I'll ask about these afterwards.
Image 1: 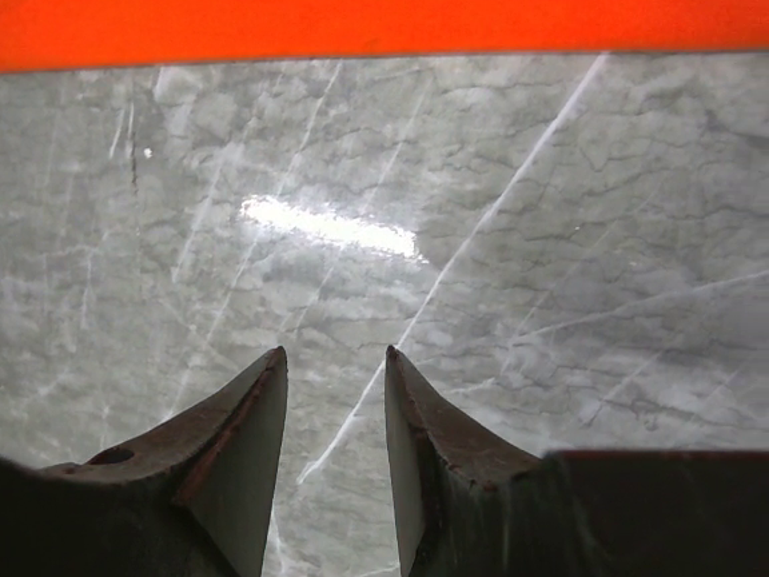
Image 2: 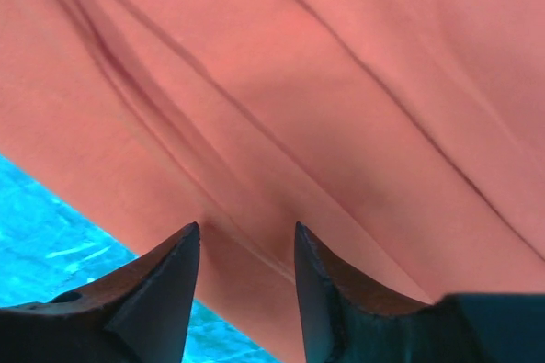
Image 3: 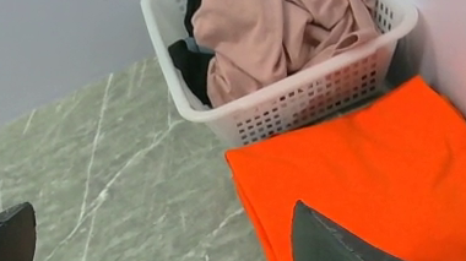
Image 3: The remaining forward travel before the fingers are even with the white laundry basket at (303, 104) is 12 inches.
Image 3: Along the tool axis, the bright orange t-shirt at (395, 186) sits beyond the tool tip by 7 inches.
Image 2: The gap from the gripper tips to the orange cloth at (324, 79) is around 3 inches.
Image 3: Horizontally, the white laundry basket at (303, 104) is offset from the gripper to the right.
